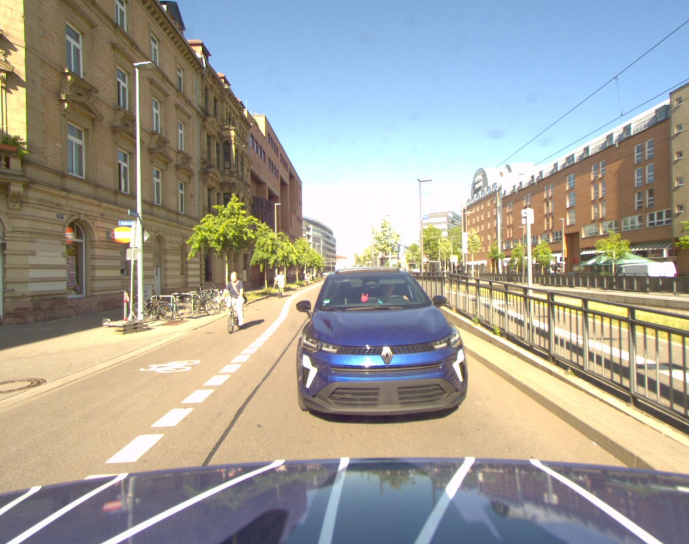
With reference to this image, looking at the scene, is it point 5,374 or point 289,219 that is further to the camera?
point 289,219

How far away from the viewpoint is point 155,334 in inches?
423

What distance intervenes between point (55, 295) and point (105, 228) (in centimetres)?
382

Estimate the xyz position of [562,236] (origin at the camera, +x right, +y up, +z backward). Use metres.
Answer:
(35.36, 5.76, -59.82)

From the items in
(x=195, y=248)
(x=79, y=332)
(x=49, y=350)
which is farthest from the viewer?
(x=195, y=248)

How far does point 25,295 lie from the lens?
11.9 metres

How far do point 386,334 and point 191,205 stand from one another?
2342 cm

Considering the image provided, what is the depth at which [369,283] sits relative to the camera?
5.22m

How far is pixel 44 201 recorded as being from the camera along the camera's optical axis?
12605 mm

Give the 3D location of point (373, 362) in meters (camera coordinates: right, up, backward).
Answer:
(0.26, -0.82, -3.36)

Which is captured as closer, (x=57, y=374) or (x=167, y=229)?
(x=57, y=374)

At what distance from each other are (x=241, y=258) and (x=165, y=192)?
13038 millimetres

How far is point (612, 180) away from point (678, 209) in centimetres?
1174

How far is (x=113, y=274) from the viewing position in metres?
16.2

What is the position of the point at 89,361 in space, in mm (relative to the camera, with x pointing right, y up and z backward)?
(-5271, -1847, -7634)

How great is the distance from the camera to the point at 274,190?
166ft

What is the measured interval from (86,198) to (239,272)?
19.0 m

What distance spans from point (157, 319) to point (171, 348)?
4.14 meters

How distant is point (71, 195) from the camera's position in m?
13.8

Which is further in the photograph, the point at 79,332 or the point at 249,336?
the point at 79,332

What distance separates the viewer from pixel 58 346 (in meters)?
9.17

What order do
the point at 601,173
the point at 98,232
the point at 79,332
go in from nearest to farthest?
1. the point at 79,332
2. the point at 98,232
3. the point at 601,173

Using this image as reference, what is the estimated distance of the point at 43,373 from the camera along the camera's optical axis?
6666 millimetres
